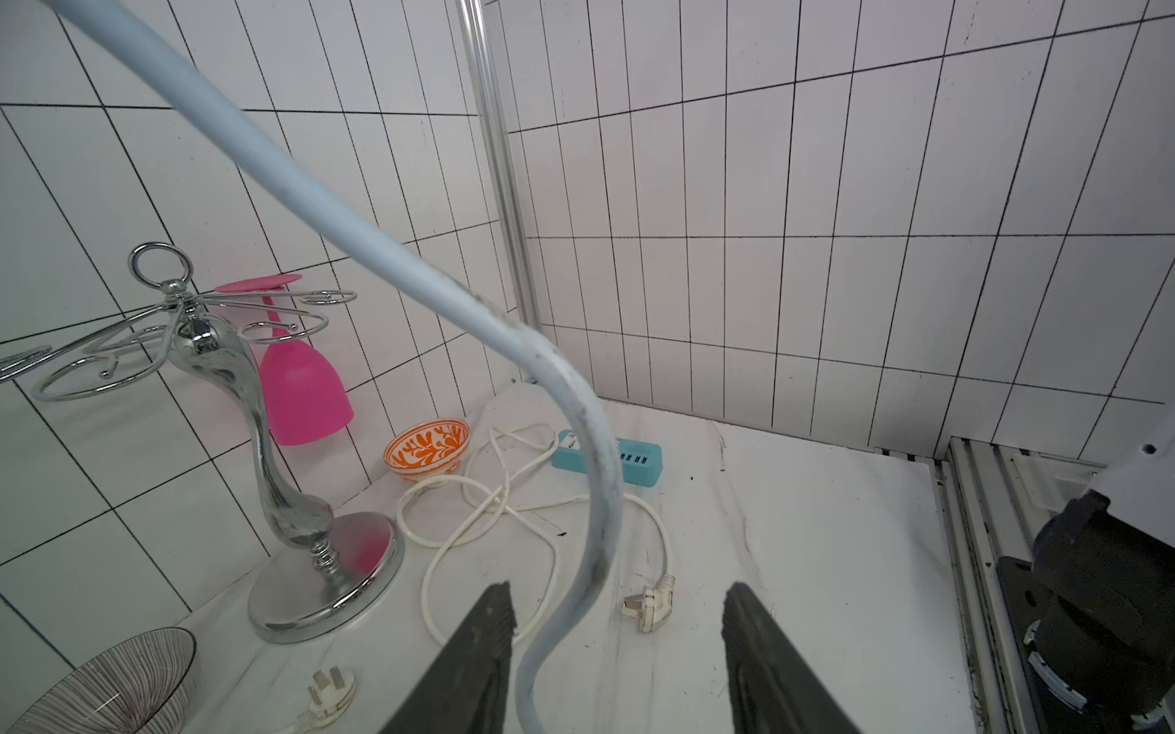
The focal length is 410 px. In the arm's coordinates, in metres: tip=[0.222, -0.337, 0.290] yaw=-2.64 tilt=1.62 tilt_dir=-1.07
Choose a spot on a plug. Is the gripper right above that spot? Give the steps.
Plug: at (650, 605)
Spot straight below the gripper: below the picture
Gap right in the picture ≈ 0.014 m
Gap up in the picture ≈ 0.188 m
Picture right, in the arm's axes = (cos(yaw), sin(yaw)) = (cos(-2.64), sin(-2.64)) = (-0.877, -0.481)
Picture up, in the arm's axes = (-sin(yaw), cos(yaw)) = (0.481, -0.877)
Move = gap right · picture right + gap up · picture up = 0.014 · (-0.877, -0.481) + 0.188 · (0.481, -0.877) = (0.078, -0.172) m
Goal = tip + move = (0.222, -0.337) + (0.078, -0.172) = (0.300, -0.509) m
Length of the move = √(0.078² + (-0.172)²) = 0.189 m
Lined up (within 0.02 m)? 0.189 ≥ 0.02, so no
